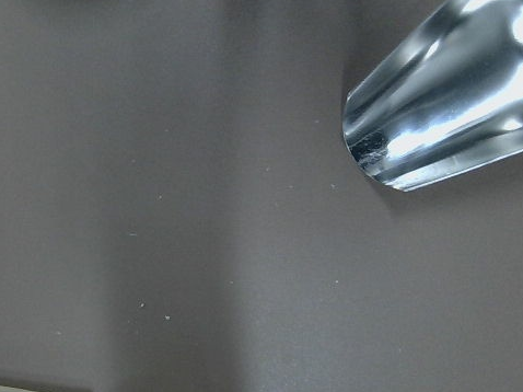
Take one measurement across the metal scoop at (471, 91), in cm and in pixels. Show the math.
Real span: about 9.3 cm
Edge pixels: (441, 7), (496, 159)
Apparent span = sqrt((496 - 441)^2 + (159 - 7)^2) = 162 px
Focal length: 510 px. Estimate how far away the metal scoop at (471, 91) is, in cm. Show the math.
Distance = focal length * real span / apparent span = 510 * 9.3 / 162 = 29.3 cm
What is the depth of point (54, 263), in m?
0.359
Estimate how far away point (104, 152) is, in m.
0.347
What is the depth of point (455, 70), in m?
0.294
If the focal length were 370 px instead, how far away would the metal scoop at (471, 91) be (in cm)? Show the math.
Distance = focal length * real span / apparent span = 370 * 9.3 / 162 = 21.2 cm
